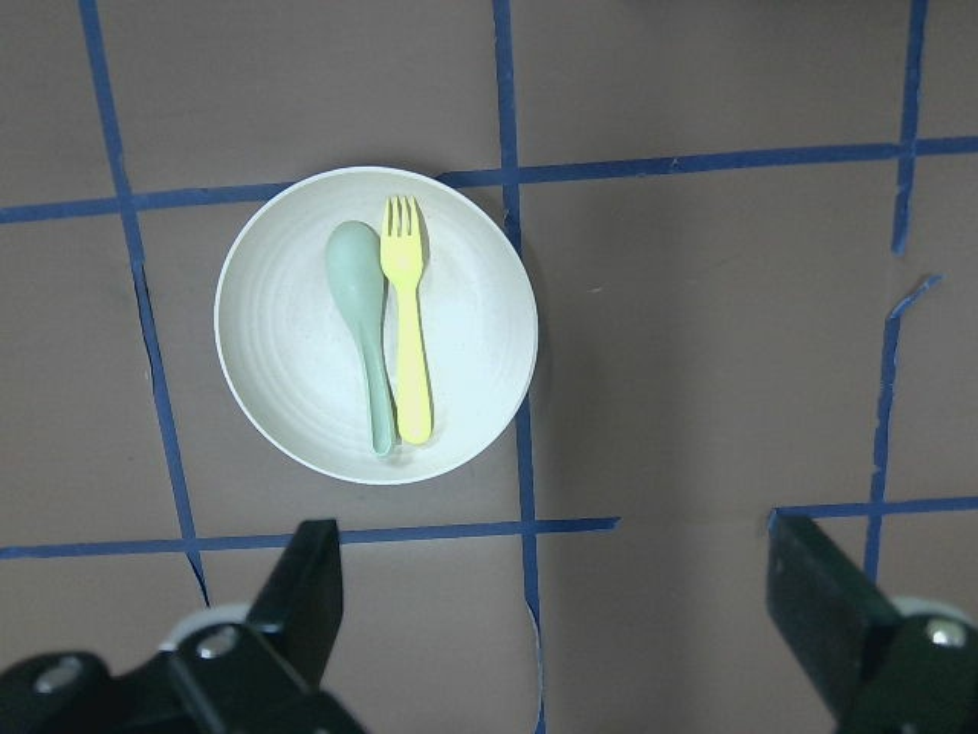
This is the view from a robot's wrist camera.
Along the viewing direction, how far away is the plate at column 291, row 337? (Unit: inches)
~18.1 inches

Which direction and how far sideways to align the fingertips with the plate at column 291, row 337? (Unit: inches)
6.0 inches left

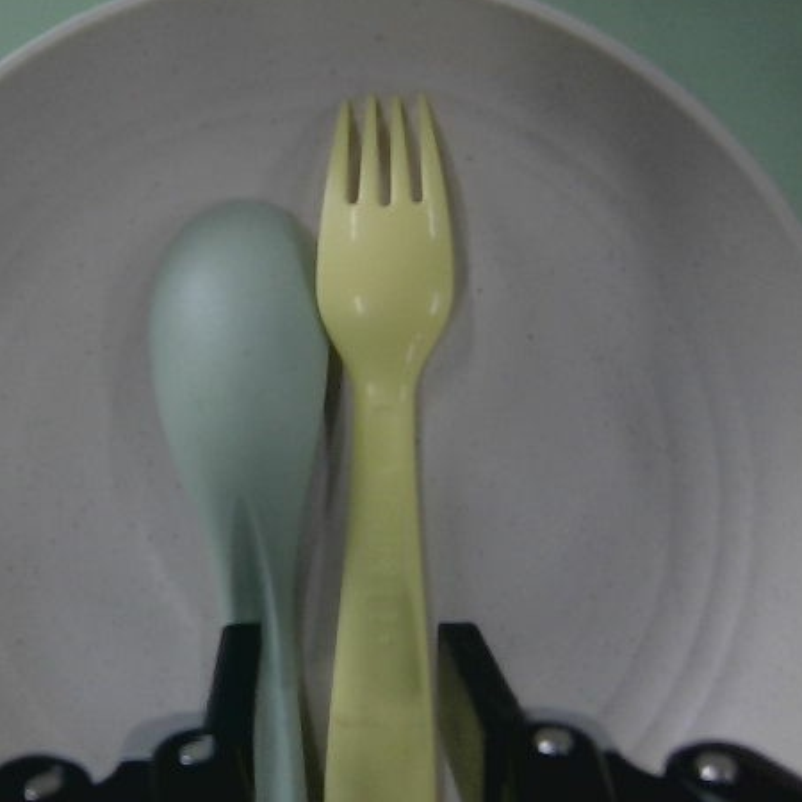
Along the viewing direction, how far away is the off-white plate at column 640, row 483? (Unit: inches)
~6.7 inches

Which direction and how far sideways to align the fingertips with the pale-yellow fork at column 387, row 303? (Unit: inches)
0.3 inches right

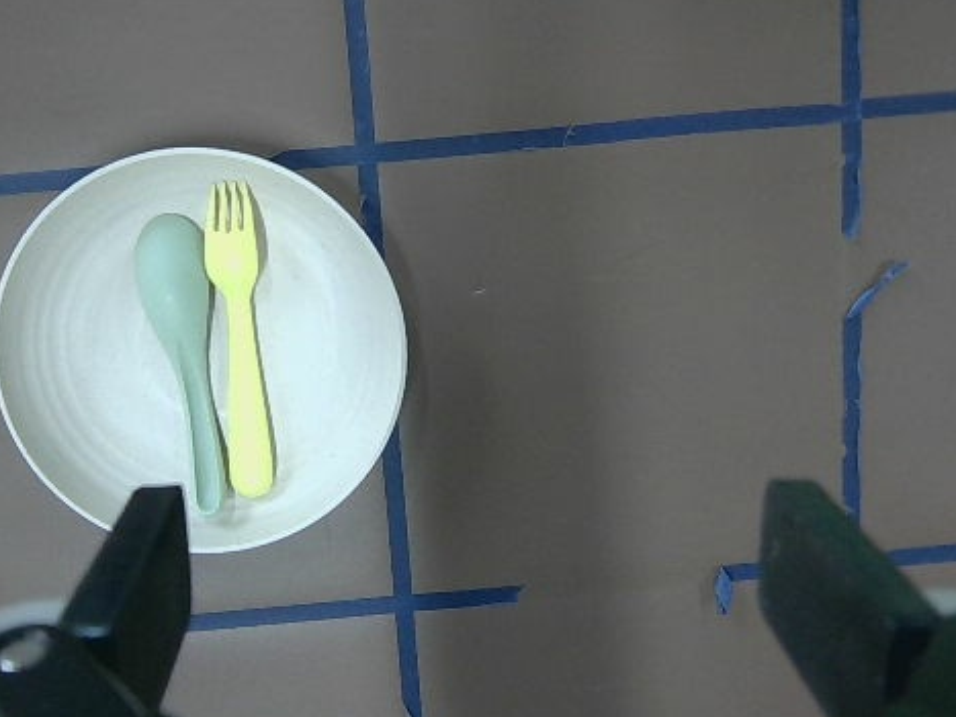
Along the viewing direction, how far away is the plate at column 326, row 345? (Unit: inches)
~18.9 inches

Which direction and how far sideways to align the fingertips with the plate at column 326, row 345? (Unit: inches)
2.3 inches left

